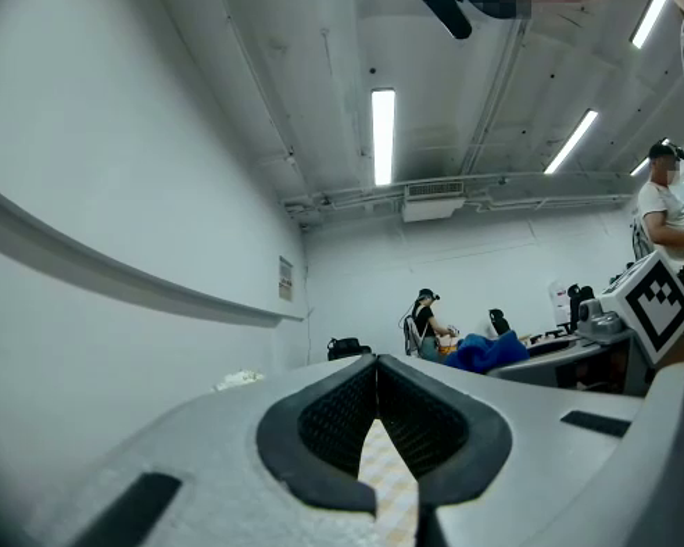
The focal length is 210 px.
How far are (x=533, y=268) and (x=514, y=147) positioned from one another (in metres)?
2.223

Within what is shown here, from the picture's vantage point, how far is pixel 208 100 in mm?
1400

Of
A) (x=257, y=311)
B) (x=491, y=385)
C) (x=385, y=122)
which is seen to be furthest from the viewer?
(x=257, y=311)

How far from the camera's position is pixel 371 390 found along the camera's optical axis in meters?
0.101

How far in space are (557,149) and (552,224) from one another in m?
1.554

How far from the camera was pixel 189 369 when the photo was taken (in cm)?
131.7

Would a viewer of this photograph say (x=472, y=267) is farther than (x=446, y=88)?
Yes

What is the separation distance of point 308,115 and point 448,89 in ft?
5.568

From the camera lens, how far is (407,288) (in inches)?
132.04

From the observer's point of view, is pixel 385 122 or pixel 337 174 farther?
pixel 337 174

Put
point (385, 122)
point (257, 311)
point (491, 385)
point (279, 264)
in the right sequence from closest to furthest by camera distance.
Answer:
point (491, 385), point (385, 122), point (257, 311), point (279, 264)

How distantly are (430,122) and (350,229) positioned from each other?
225.5 cm

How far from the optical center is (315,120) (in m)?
2.058

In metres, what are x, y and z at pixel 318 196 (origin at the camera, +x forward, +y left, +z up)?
(2.959, 0.365, 1.127)

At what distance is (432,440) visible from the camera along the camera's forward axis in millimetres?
64

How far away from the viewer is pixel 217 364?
1607 mm

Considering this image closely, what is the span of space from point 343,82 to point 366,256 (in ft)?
8.601

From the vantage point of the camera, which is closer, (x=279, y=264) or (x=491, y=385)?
(x=491, y=385)

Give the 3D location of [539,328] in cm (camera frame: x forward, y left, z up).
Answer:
(262.9, -329.7, -104.0)

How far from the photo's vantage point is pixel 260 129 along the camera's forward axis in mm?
1909

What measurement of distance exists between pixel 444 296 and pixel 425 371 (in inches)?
138.38

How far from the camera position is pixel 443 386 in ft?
0.232

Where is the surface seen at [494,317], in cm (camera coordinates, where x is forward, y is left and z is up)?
(253.0, -216.5, -68.3)
